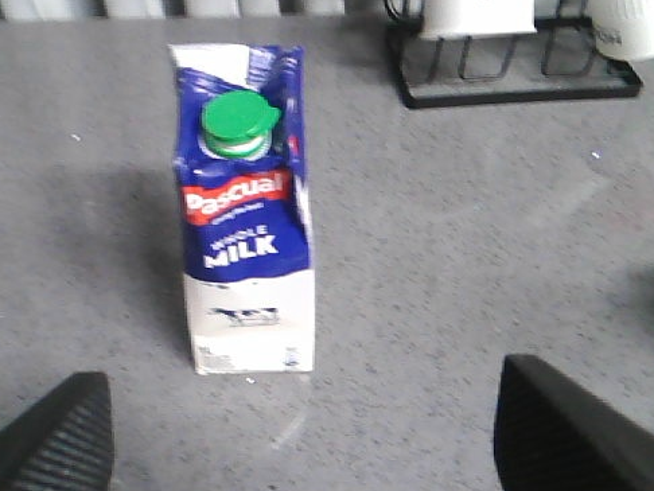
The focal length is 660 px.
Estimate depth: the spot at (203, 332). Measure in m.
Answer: 0.386
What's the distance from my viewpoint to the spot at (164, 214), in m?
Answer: 0.517
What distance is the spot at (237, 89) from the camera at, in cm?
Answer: 31.0
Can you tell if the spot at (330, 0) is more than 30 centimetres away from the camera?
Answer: Yes.
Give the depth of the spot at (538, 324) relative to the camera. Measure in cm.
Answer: 46.0
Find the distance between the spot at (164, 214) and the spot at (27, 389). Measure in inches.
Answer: 6.4
